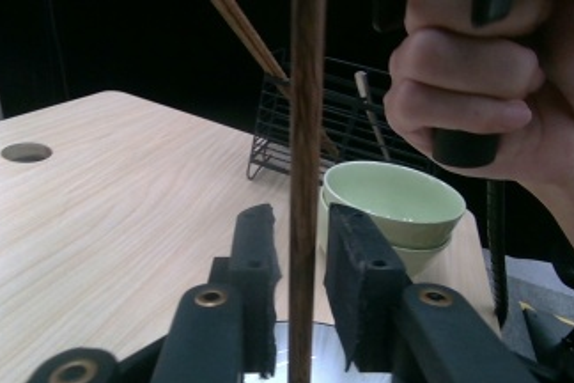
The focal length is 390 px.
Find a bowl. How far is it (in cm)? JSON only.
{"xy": [415, 206], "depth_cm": 37.3}
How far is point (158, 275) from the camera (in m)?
0.312
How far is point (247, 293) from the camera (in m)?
0.076
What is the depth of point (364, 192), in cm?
38.2
